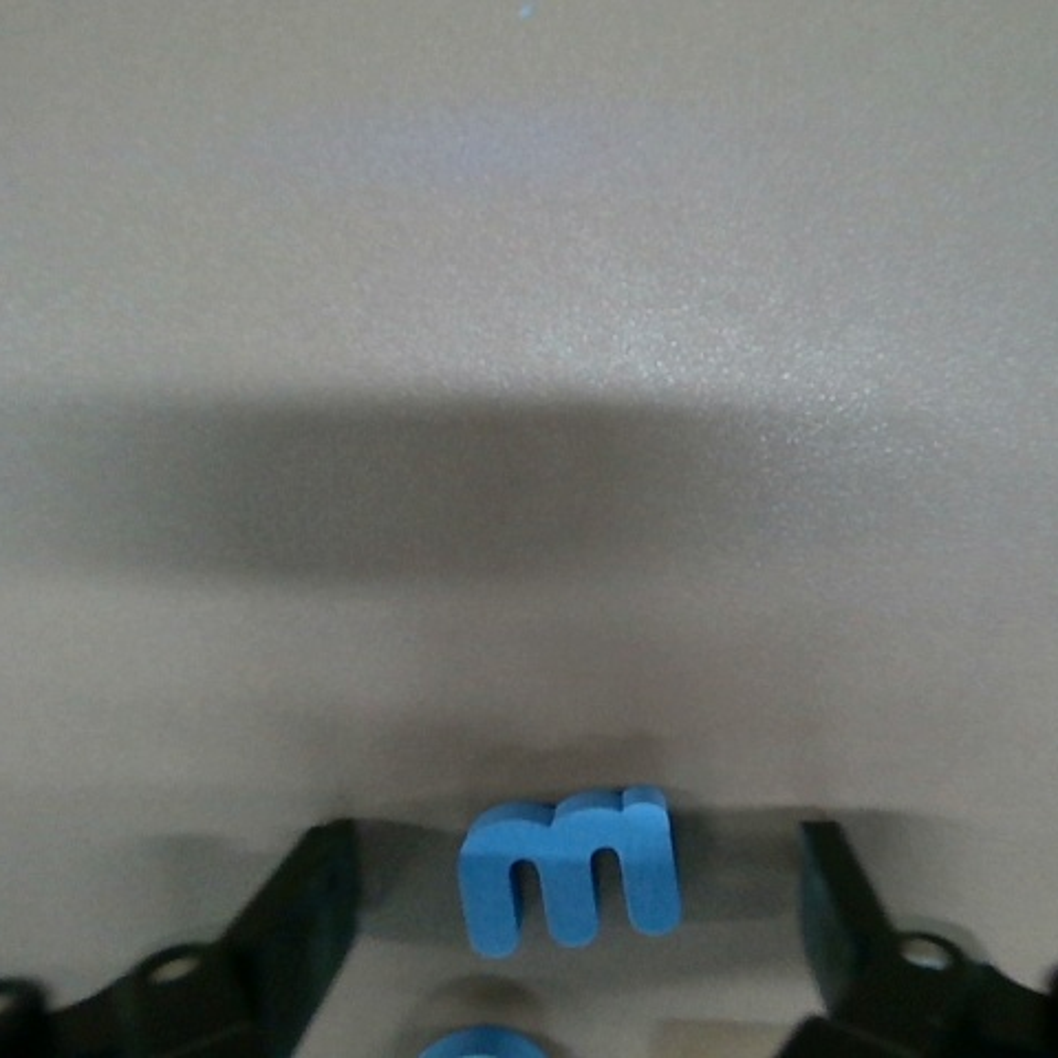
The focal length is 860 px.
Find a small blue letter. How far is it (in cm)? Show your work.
Position in the image: (556, 838)
Opposite edges: (557, 805), (578, 945)
Span in pixels = √((578 - 557)² + (945 - 805)²) = 142 px
Physical span ≈ 2.5 cm
Depth = focal length × physical span / span in pixels = 860 × 2.5 / 142 = 15.1 cm
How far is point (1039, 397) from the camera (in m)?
0.143
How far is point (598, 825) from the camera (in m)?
0.142
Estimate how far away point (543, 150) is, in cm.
13.5
